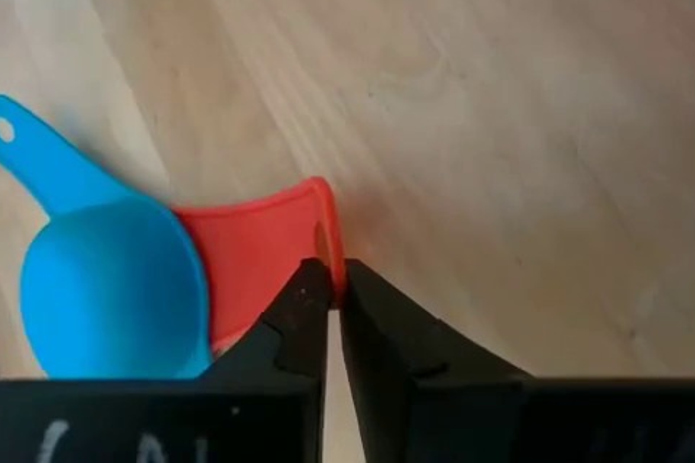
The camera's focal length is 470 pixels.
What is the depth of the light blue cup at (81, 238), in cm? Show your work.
Physical size ≈ 4.4 cm
Endpoints: (27, 252), (175, 216)
Size in pixels = √((175 - 27)² + (252 - 216)²) = 152 px
Distance from the camera = focal length × physical size / size in pixels = 470 × 4.4 / 152 = 13.6 cm
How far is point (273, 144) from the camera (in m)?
0.13
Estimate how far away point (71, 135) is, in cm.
18.9
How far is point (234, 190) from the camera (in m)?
0.14
